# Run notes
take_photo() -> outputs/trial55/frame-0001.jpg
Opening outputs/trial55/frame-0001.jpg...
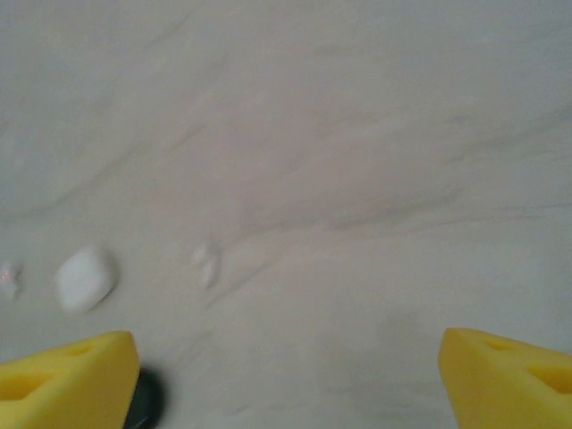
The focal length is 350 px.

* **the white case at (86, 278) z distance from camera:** 29.8 centimetres
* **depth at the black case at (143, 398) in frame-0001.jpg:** 23.7 centimetres
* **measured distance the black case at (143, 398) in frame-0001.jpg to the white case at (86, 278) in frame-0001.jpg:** 11.8 centimetres
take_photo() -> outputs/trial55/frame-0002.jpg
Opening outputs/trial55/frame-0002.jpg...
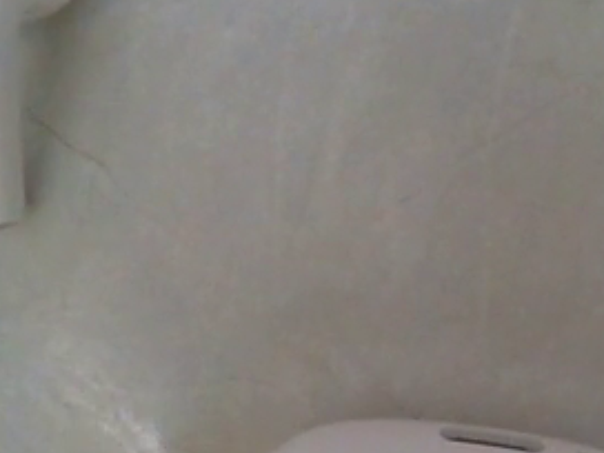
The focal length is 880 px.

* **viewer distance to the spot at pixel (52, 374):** 9.2 centimetres
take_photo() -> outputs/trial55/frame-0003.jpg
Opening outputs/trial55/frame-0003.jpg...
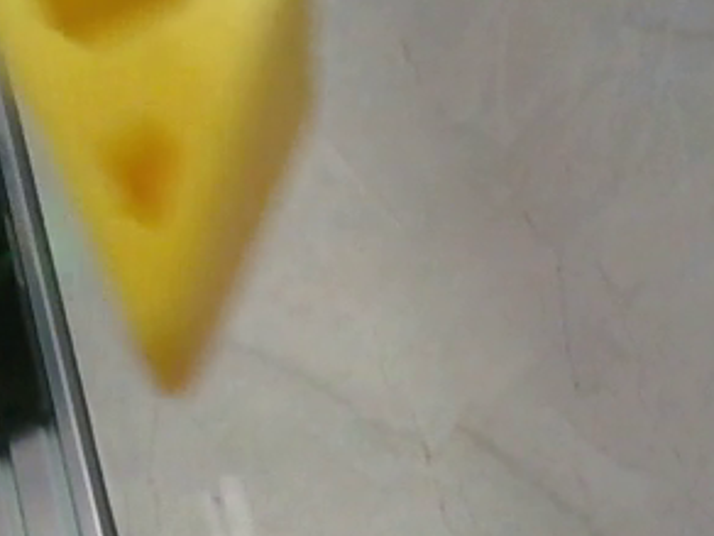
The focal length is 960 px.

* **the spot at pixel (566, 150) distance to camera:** 44.1 centimetres
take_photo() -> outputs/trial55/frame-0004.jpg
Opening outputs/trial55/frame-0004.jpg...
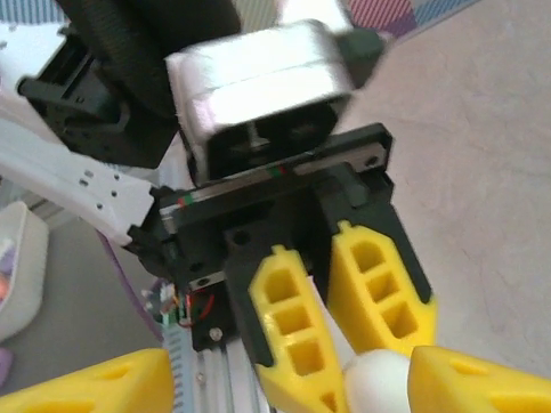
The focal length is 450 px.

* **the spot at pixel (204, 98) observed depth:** 10.4 centimetres
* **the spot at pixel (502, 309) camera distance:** 39.2 centimetres
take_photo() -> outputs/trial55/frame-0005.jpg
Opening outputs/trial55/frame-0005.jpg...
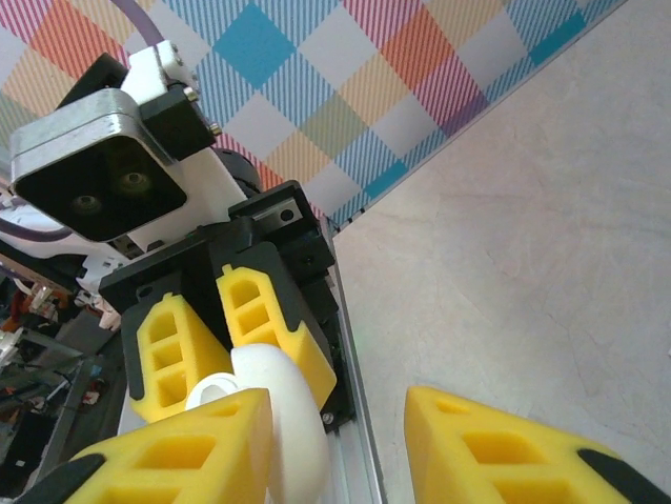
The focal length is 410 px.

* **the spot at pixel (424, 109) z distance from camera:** 69.9 centimetres
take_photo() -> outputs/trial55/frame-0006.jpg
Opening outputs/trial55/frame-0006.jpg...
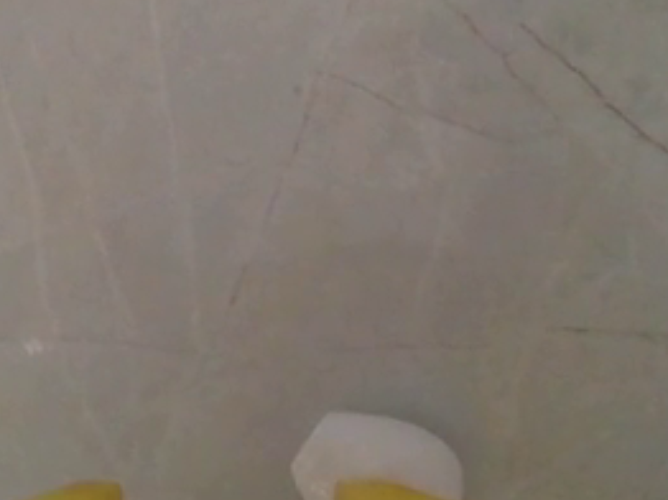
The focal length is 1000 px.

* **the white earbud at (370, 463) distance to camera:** 10.5 centimetres
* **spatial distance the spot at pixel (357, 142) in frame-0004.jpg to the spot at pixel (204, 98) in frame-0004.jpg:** 9.0 centimetres
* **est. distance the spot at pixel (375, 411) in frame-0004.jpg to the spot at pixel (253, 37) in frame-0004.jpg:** 10.5 centimetres
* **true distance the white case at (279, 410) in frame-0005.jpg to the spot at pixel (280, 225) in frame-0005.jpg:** 10.0 centimetres
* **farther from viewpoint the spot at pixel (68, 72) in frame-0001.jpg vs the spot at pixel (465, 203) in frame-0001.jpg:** the spot at pixel (68, 72) in frame-0001.jpg
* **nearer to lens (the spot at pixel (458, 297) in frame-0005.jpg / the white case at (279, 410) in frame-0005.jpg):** the white case at (279, 410) in frame-0005.jpg
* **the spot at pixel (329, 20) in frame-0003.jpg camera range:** 51.1 centimetres
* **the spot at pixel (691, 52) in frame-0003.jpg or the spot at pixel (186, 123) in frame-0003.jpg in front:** the spot at pixel (186, 123) in frame-0003.jpg
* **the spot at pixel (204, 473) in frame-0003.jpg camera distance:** 43.2 centimetres
